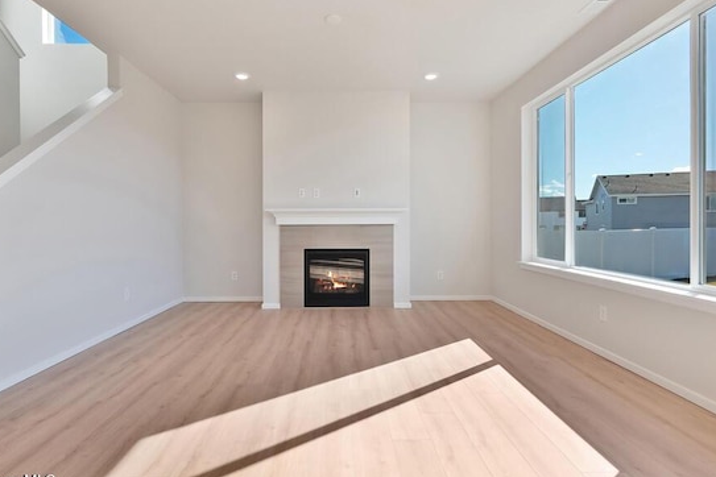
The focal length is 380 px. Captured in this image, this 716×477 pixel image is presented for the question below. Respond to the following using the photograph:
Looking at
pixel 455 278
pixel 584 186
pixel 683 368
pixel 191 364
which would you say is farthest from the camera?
pixel 455 278

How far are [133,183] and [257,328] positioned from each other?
6.73 ft

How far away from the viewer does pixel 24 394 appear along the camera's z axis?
2362mm

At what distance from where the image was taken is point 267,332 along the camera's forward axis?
12.5 feet

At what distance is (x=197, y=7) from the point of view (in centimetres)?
281

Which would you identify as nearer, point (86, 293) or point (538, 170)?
point (86, 293)

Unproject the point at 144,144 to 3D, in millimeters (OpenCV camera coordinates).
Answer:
(-2430, -1073, 4185)

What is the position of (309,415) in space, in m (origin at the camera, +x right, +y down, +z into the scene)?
(-0.28, 0.98, 2.15)

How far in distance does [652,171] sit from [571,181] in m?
0.97

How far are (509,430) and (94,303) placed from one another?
3.45m

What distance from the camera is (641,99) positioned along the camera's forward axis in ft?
9.58

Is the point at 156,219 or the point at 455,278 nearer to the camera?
the point at 156,219

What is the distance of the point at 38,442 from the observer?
186cm

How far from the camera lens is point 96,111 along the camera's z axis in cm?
332

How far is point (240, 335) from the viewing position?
146 inches

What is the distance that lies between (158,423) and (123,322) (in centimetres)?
219

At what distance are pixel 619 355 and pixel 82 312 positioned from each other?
4349 millimetres

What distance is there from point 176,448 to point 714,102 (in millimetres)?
3508

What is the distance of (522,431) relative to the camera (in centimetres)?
203

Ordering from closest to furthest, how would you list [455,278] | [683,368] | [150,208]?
[683,368]
[150,208]
[455,278]

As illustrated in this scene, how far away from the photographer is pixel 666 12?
2504 mm

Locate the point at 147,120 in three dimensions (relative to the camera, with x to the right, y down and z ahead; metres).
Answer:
(-2.43, -1.36, 4.24)
